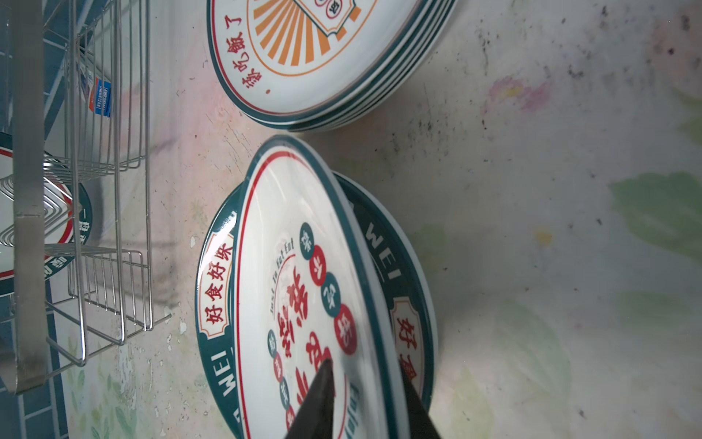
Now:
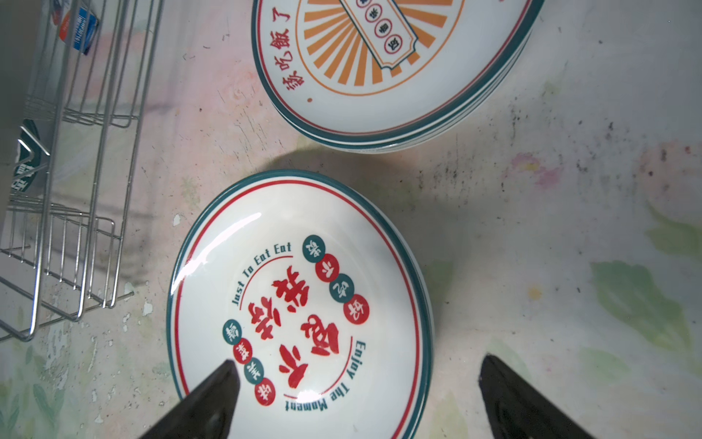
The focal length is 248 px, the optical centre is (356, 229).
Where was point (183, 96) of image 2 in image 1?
[181, 129]
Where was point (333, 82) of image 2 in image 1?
[287, 66]
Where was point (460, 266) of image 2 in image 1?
[452, 225]
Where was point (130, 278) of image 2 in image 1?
[167, 302]
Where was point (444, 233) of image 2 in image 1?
[428, 193]
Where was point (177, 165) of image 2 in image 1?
[186, 191]
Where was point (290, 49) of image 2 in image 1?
[246, 50]
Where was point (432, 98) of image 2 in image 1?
[376, 46]
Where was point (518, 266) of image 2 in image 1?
[518, 209]
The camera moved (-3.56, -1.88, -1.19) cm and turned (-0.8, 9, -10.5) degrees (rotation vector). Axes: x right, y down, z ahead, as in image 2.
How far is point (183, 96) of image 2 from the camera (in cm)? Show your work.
Match in image 1: (181, 129)
Lens distortion: small, but non-square pixels can throw off triangulation
Depth ≈ 25.7 cm
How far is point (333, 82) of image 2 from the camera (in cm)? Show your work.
Match in image 1: (287, 66)
Lens distortion: small, but non-square pixels can throw off triangulation
Depth ≈ 16.5 cm
